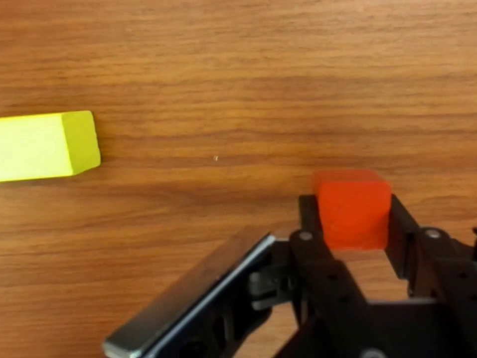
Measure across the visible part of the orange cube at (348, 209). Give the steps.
Actual span ≈ 3.0 cm
Edge pixels: (318, 209), (390, 209)
Span in pixels = 390 - 318 = 72 px
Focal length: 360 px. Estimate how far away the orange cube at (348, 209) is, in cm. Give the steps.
Distance = focal length * actual span / span in pixels = 360 * 3.0 / 72 = 15.0 cm
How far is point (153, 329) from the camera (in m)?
0.08
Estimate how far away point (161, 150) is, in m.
0.20
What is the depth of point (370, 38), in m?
0.18
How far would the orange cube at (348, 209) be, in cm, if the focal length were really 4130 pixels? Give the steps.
Distance = focal length * actual span / span in pixels = 4130 * 3.0 / 72 = 172.1 cm
